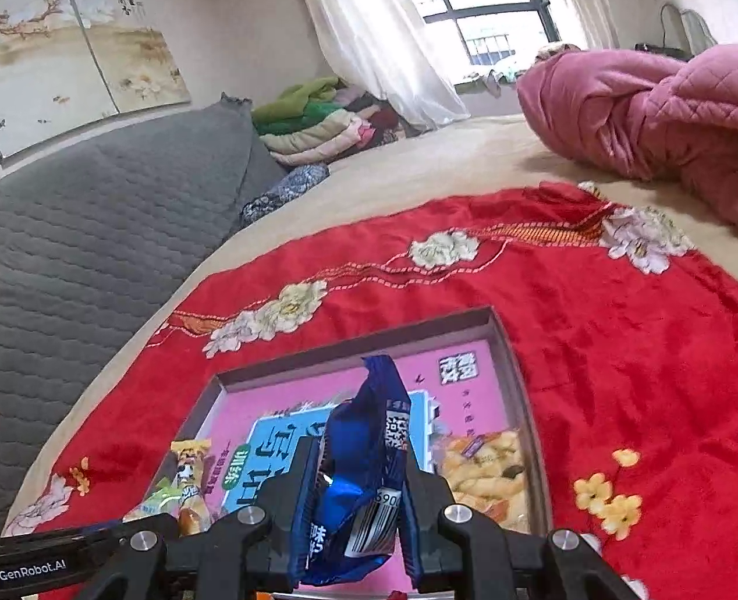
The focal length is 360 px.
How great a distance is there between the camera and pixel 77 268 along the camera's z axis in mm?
642

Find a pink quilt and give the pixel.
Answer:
[709, 116]

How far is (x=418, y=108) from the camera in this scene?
7.472 ft

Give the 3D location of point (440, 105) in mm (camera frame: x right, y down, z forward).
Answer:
(506, -1388, 2226)

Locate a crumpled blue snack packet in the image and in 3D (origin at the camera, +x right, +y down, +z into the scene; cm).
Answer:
[360, 471], at (-0.2, 4.9, 9.4)

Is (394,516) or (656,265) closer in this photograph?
(394,516)

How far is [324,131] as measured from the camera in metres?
1.707

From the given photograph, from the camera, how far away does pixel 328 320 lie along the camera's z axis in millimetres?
420

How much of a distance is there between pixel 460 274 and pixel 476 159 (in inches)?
24.00

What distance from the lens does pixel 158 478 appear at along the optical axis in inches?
9.77

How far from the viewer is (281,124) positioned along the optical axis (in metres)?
1.707

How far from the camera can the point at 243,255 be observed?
0.838 metres

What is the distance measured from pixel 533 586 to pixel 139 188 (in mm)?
1196

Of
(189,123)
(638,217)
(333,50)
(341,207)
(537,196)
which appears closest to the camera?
(638,217)

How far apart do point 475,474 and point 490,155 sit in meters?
0.893

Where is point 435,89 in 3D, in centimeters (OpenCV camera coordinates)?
(46.8, -150.7, 218.6)

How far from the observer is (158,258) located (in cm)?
89.4

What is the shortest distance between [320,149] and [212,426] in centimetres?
167.9

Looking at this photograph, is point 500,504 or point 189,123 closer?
point 500,504
